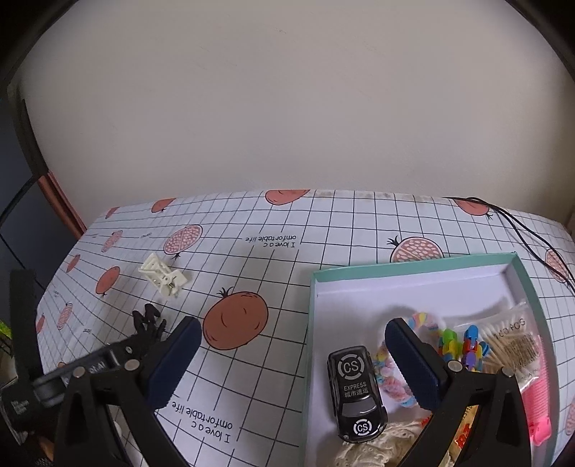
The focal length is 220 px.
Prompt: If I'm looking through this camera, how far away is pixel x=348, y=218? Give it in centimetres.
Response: I'd say 27.0 centimetres.

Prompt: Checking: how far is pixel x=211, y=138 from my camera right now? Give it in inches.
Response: Depth: 14.2 inches.

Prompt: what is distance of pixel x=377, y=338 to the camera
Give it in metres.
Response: Depth: 0.161 metres.

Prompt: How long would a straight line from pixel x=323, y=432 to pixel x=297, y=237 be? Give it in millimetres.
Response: I'd say 208 millimetres.

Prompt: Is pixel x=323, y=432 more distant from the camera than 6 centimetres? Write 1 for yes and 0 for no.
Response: 1

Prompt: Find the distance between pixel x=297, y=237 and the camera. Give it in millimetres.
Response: About 265 millimetres from the camera.

